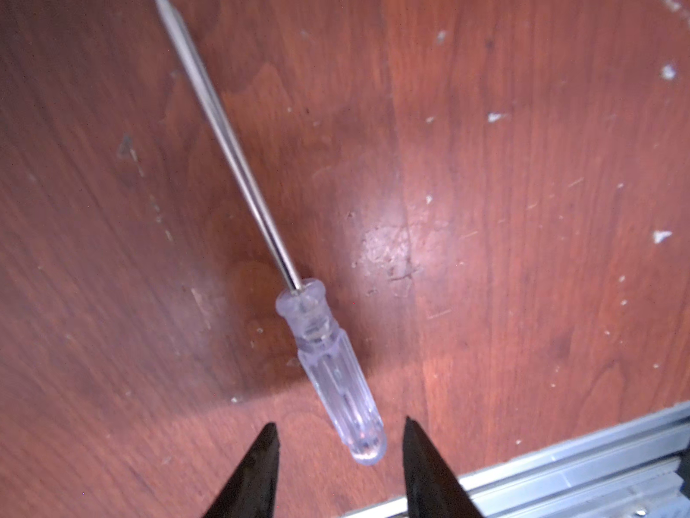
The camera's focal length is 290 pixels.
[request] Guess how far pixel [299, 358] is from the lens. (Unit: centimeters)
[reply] Around 9.9 centimeters.
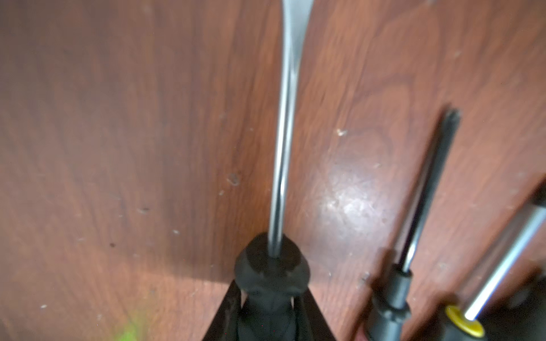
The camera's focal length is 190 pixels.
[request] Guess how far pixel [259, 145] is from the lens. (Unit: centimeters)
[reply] Around 7.2 centimeters.
